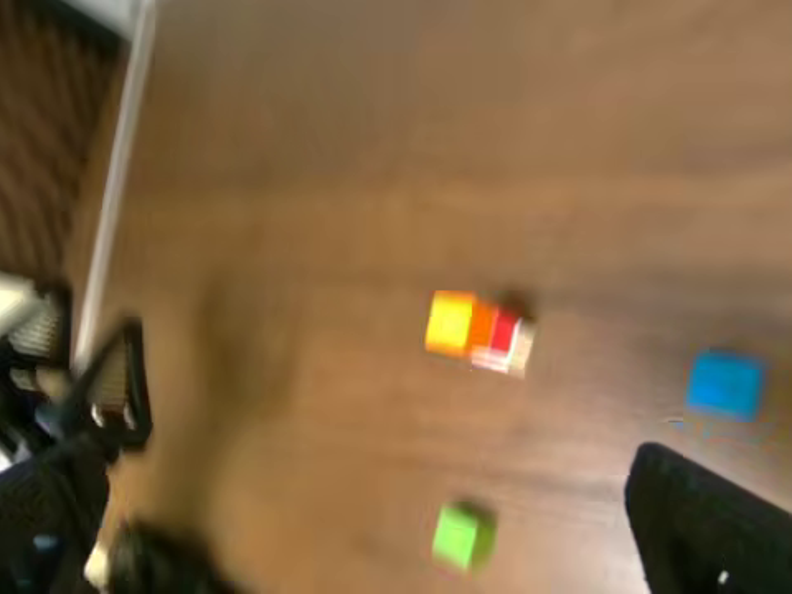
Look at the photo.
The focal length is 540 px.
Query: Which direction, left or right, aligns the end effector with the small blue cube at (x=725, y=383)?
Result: right
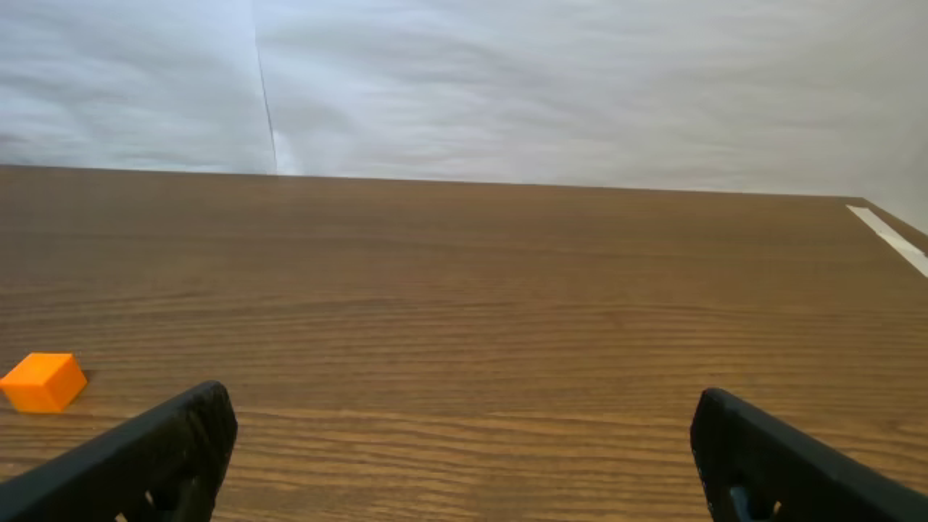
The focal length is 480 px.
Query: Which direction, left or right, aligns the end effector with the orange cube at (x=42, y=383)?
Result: left
